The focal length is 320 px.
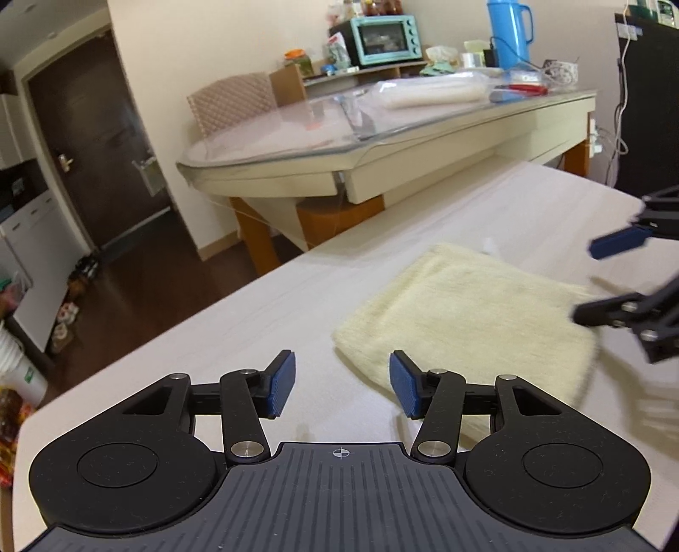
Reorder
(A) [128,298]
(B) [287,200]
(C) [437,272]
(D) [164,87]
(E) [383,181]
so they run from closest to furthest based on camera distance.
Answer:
1. (C) [437,272]
2. (E) [383,181]
3. (B) [287,200]
4. (D) [164,87]
5. (A) [128,298]

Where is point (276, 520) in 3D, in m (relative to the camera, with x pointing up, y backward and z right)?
(-0.038, -0.039, -0.010)

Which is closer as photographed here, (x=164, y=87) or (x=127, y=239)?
(x=164, y=87)

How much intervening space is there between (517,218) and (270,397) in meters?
0.310

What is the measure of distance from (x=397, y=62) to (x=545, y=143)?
1358 mm

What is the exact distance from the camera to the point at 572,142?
2.063ft

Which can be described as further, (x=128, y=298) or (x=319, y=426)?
(x=128, y=298)

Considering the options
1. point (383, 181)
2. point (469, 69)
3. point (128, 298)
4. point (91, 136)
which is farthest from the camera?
point (91, 136)

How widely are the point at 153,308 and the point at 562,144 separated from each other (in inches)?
75.54

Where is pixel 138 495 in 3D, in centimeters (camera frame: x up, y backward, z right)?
(-3.7, -3.8, -3.5)

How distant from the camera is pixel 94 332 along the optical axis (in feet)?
4.923

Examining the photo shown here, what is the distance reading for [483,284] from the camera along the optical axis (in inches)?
8.38

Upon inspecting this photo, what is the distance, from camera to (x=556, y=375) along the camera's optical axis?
0.144 m

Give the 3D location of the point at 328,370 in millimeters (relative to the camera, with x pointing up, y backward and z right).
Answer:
(-60, -211, -8)

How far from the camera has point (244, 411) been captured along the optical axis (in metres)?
0.077

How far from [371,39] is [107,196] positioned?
2.722m

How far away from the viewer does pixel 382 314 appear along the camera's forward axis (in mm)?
231

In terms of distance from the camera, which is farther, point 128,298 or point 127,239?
point 127,239

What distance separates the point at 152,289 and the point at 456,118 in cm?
191.5

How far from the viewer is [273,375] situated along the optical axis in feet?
0.374

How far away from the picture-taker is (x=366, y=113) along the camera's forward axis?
1.445 feet

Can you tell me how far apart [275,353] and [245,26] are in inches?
71.35

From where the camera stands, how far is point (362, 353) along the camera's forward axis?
0.211 meters
